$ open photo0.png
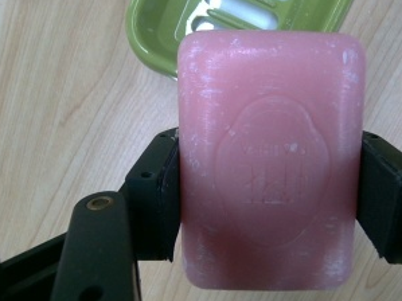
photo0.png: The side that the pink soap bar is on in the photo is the right.
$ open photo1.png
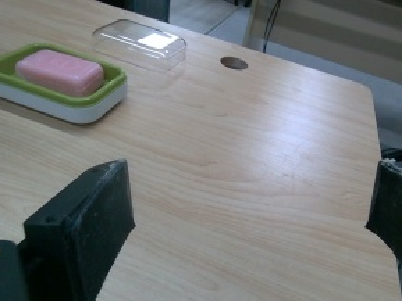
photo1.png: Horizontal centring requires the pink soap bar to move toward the right.
